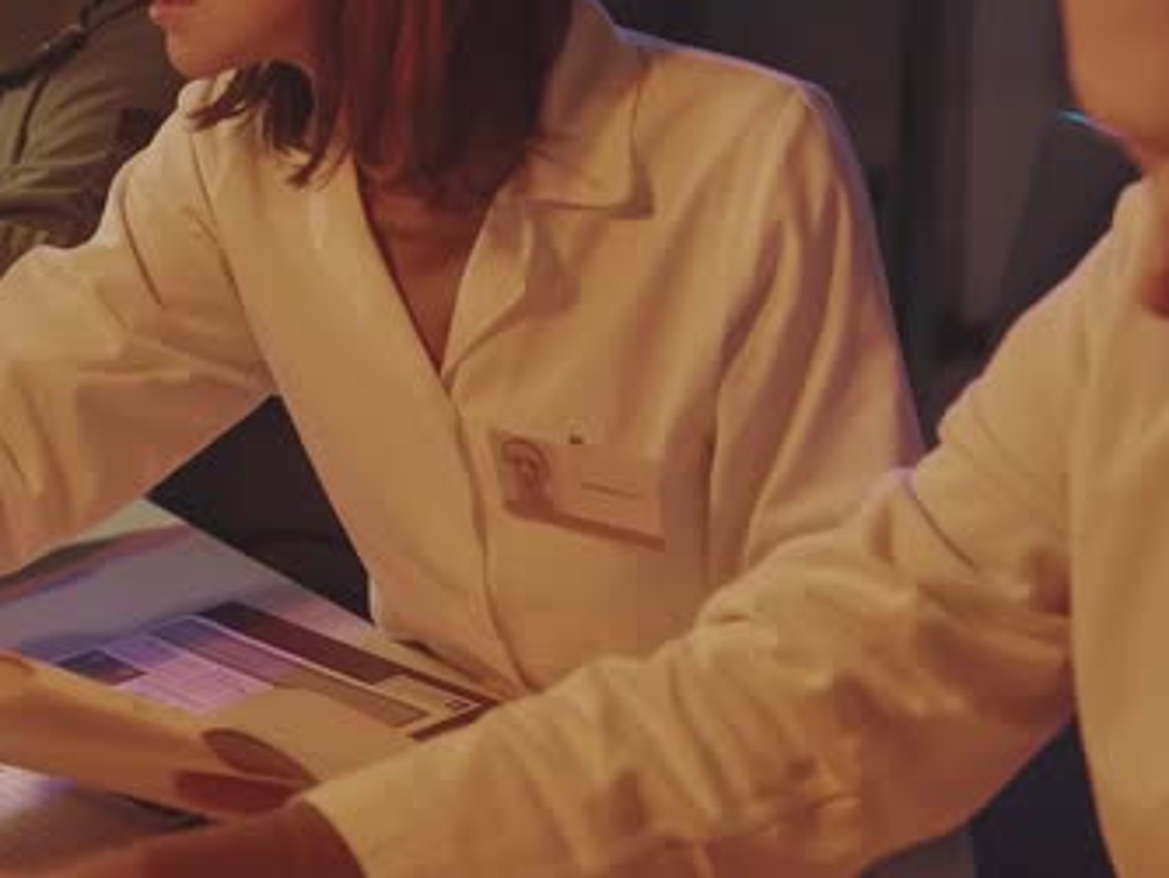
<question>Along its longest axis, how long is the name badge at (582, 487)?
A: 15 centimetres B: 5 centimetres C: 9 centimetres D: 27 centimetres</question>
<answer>C</answer>
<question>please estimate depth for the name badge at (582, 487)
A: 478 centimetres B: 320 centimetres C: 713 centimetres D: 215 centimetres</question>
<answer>D</answer>
